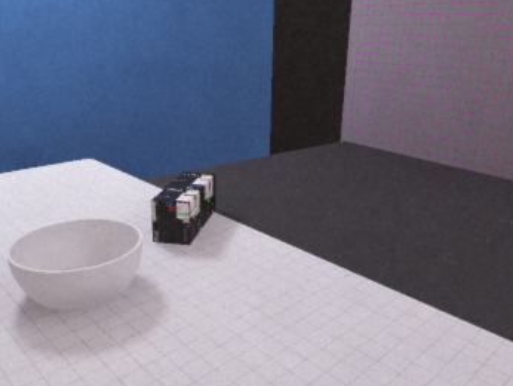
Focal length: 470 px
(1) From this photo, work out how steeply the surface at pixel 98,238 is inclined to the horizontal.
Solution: 75°
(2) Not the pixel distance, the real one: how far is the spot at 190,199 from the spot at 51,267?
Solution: 6 in
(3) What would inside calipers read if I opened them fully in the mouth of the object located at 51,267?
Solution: 4 in
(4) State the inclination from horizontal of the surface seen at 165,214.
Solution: 90°
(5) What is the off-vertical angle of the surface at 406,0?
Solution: 0°
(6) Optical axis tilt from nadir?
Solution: 71°
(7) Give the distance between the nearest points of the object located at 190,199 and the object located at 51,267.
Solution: 2 in
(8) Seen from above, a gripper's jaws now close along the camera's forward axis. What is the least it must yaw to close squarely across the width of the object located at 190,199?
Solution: 80°
